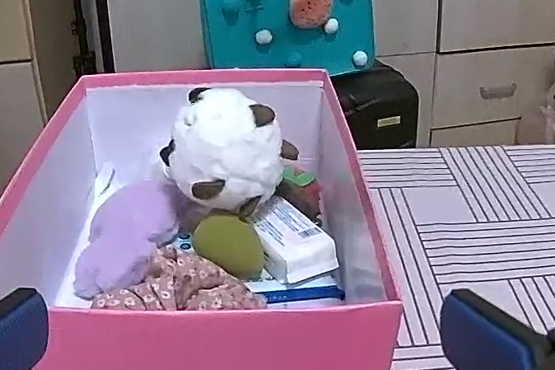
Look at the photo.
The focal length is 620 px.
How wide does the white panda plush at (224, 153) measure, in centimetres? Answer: The white panda plush at (224, 153): about 7.9 cm.
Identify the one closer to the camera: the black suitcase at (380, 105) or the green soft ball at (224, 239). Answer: The nearer one is the green soft ball.
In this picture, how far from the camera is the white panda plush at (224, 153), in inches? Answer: Maybe 15.2 in.
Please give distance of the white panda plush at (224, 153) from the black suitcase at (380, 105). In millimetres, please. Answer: I'd say 752 mm.
